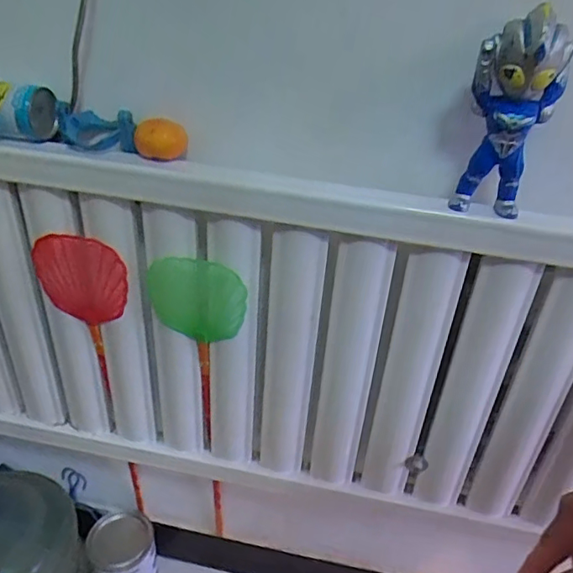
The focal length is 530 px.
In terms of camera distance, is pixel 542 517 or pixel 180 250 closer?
pixel 180 250

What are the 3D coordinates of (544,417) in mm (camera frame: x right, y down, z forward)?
(363, 186, 748)

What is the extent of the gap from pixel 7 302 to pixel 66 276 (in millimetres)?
135

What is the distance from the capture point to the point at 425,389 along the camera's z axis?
76.5 cm

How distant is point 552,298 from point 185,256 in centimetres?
45.2

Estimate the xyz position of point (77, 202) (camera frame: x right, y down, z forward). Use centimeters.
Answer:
(-26.1, -10.4, 66.2)

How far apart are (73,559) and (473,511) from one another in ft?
2.234

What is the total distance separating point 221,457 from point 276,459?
91mm

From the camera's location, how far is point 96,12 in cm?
59.2

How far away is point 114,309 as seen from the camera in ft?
2.425

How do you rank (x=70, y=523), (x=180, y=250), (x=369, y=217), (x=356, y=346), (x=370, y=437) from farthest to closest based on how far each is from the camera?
1. (x=70, y=523)
2. (x=370, y=437)
3. (x=356, y=346)
4. (x=180, y=250)
5. (x=369, y=217)

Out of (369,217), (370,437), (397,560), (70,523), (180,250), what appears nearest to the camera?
(369,217)

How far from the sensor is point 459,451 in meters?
0.798

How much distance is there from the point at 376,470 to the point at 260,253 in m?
0.406

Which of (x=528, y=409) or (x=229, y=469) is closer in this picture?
(x=528, y=409)

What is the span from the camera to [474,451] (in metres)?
0.797

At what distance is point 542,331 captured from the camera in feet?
2.207

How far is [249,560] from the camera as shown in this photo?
1114 millimetres

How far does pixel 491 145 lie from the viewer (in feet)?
1.769

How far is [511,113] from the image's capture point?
0.509 meters

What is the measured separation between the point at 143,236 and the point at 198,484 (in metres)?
0.549

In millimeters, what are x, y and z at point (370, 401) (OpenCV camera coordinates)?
(126, 171, 789)

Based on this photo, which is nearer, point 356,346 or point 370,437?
point 356,346
